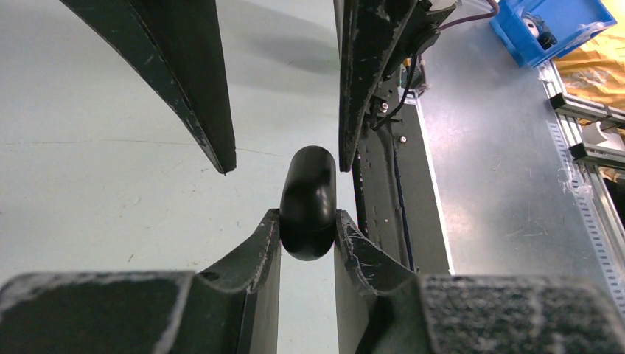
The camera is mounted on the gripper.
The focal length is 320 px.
In this image, the spot at 139,222 is behind the spot at 405,291 by roughly 26.8 centimetres.
Of the two, the spot at 461,93 and the spot at 280,240, the farther is the spot at 461,93.
The estimated depth of the spot at 566,31 from the camera is 73.2 centimetres.
In this image, the depth of the spot at 475,254 is roughly 44.1 centimetres.
The spot at 457,217 appears at a camera distance of 45.3 centimetres.
Straight-line distance, the spot at 461,93 to the spot at 475,254: 29.2 centimetres.
